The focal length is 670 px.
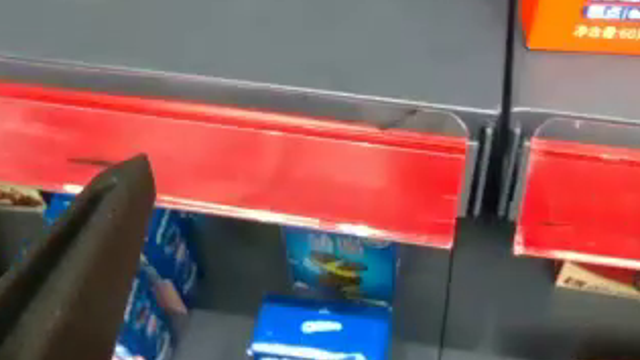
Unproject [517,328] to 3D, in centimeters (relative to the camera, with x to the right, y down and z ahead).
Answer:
(18.9, 14.3, 62.4)

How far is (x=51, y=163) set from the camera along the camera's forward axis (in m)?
0.254

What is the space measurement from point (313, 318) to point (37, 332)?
1.389ft

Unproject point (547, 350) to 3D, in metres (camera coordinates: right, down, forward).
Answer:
(0.214, 0.161, 0.609)

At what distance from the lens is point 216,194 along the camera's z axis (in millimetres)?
246

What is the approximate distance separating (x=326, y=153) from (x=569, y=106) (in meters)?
0.082

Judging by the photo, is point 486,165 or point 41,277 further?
point 486,165

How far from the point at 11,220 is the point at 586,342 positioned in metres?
0.583

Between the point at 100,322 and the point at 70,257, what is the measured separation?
0.43 inches

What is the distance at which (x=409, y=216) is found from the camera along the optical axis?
0.232 metres

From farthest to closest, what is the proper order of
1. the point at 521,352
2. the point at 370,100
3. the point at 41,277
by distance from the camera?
the point at 521,352 → the point at 370,100 → the point at 41,277

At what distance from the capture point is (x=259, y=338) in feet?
1.614

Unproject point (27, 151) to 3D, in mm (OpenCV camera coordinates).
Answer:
(-108, -10, 253)

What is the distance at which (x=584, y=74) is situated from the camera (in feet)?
0.732

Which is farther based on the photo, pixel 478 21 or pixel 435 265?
pixel 435 265

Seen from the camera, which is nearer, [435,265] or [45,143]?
[45,143]

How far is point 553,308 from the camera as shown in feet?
2.071

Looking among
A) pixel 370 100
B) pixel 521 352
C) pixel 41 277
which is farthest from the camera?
pixel 521 352

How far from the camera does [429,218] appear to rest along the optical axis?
9.07 inches

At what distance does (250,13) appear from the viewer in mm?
253

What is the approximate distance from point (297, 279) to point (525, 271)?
22.8 centimetres

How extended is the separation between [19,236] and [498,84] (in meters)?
0.598

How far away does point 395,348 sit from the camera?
24.64 inches
